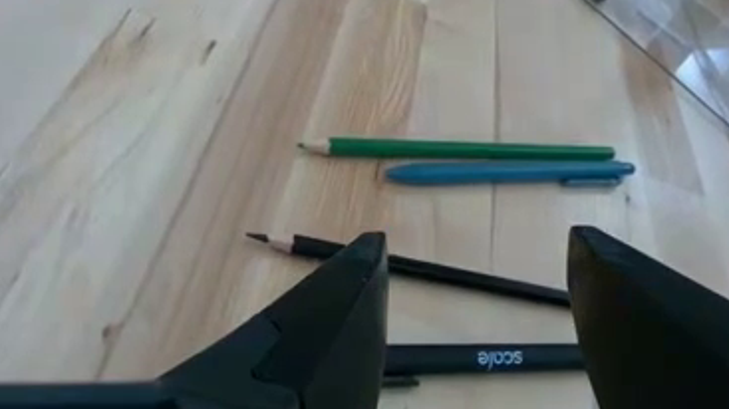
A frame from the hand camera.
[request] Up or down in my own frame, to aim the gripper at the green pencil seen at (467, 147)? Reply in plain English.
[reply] Move the gripper down.
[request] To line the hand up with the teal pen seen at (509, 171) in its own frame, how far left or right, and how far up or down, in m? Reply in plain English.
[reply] Move the gripper 0.033 m right and 0.059 m down.
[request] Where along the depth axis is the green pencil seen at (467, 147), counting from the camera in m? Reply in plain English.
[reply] Looks like 0.301 m.
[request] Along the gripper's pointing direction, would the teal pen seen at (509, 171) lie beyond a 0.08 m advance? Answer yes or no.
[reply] yes
